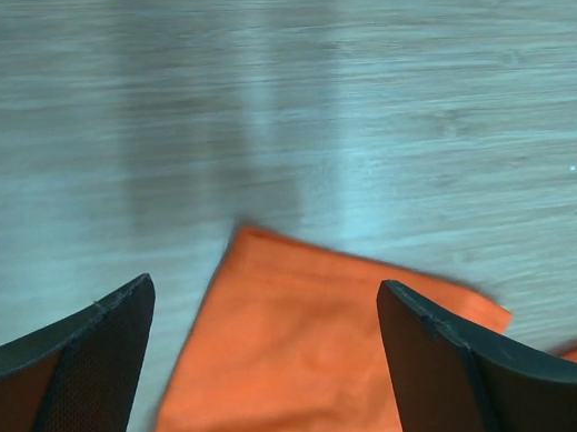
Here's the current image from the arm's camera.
Range to the surface at [57, 238]? Round it. Don't use digits.
Answer:
sixteen centimetres
Range to the surface at [568, 209]? Round it. Don't use digits.
Answer:
twenty-two centimetres
Range to the surface at [201, 357]? Round it. Don't use digits.
Answer:
twenty centimetres
Range to the surface at [22, 187]? Round it. Don't use digits.
Answer:
fifteen centimetres
Range to the surface at [347, 299]? Round it. Don't use digits.
Answer:
twenty centimetres
Range to the surface at [503, 431]? Round it. Don't use digits.
Answer:
seven centimetres
